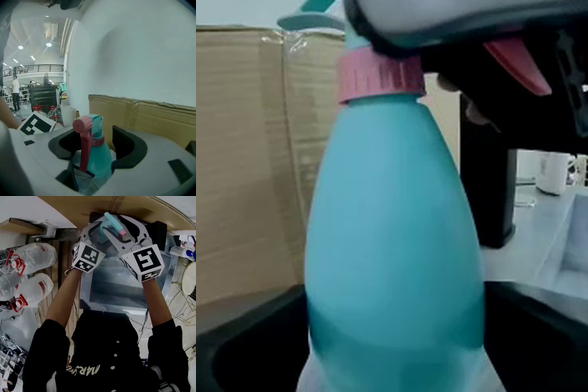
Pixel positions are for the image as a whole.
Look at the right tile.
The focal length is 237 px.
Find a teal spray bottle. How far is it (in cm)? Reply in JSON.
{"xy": [392, 274], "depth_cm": 6.1}
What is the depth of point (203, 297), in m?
0.138
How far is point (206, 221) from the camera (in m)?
0.141
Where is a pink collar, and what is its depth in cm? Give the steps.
Location: (376, 75)
Edges: (339, 77), (421, 68)
Span in the image = √((421 - 339)² + (77 - 68)²) = 82 px
Actual span ≈ 2.4 cm
Distance from the camera = focal length × actual span / span in the image = 237 × 2.4 / 82 = 6.9 cm
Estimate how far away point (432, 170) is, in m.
0.066
